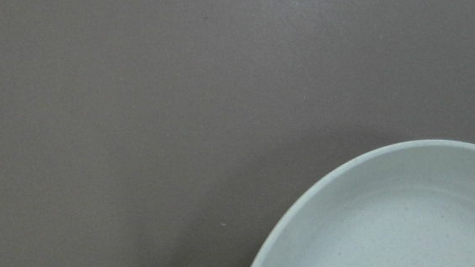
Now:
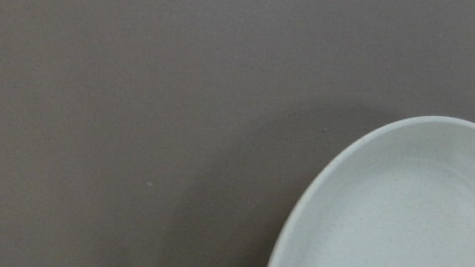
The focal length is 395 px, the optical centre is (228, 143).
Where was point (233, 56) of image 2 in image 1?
[303, 96]
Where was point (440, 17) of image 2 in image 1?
out of view
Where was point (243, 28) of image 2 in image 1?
[312, 68]
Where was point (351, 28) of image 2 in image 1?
[419, 65]
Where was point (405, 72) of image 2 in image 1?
out of view
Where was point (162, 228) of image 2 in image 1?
out of view
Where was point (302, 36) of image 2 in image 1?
[370, 75]
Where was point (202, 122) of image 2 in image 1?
[274, 162]
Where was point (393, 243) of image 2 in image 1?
out of view
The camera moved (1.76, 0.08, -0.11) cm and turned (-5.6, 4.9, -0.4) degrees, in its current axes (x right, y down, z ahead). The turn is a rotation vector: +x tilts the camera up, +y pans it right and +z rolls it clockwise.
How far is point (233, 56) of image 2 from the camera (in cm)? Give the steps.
Same point in image 1: (303, 96)
Lens distortion: small
With the camera's turn undone = (303, 96) rotated by (5.6, -4.9, 0.4) degrees = (270, 58)
Shift in x = 270 - 233 = 37 px
Pixels from centre = 270 - 228 = 42 px
Depth = (focal length * move right - pixels from centre * move ahead) / shift = (395 * 1.76 - 42 * (-0.11)) / 37 = (695.2 - (-4.62)) / 37 = 699.82 / 37 = 18.9 cm
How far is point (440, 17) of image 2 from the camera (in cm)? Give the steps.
Same point in image 1: out of view, so can't triangulate
Depth ≈ 23.8 cm
